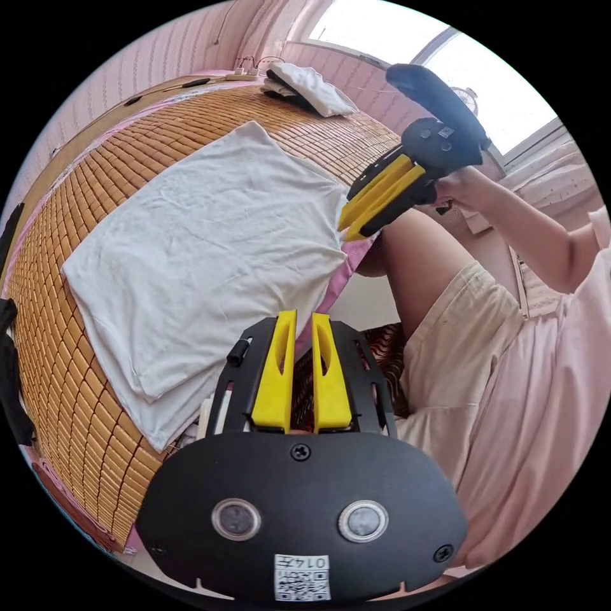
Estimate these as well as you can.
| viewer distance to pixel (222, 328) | 18 cm |
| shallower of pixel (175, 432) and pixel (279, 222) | Pixel (175, 432) |
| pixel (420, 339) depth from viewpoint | 24 cm |
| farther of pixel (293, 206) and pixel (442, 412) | Pixel (293, 206) |
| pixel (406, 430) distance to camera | 20 cm |
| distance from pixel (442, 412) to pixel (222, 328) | 29 cm |
